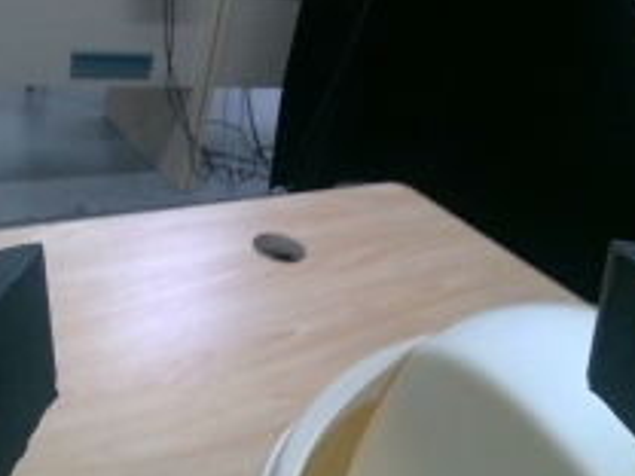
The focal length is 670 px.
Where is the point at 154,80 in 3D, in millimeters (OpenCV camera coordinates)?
(-423, -405, 1677)

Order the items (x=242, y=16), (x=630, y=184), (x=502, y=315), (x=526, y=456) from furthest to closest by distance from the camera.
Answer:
(x=242, y=16) > (x=630, y=184) > (x=502, y=315) > (x=526, y=456)

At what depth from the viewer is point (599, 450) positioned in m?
0.16

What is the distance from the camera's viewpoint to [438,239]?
697 mm

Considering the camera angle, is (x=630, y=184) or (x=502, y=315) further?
(x=630, y=184)

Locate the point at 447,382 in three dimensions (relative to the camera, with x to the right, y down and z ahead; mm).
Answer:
(35, 40, 188)

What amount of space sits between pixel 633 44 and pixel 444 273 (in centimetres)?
84.7

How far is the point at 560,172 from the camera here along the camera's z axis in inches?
54.72

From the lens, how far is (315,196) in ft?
2.32

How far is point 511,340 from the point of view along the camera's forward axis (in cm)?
19.2

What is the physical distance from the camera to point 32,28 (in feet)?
4.66

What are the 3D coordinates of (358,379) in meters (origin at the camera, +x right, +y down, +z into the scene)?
(0.012, 0.044, 0.208)

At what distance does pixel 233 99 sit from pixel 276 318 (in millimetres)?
1737

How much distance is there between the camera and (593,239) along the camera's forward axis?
4.431ft

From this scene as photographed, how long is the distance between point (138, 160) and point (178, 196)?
9.53 inches

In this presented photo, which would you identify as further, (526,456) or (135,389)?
(135,389)

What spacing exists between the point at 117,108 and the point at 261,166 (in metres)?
0.52

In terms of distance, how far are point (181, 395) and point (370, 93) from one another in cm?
133.9

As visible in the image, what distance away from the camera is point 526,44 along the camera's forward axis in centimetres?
142.1

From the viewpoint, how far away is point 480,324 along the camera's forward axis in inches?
7.93

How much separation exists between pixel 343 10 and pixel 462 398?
4.807ft

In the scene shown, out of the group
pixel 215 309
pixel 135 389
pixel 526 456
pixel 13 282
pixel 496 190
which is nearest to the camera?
pixel 13 282

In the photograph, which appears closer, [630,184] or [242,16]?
[630,184]
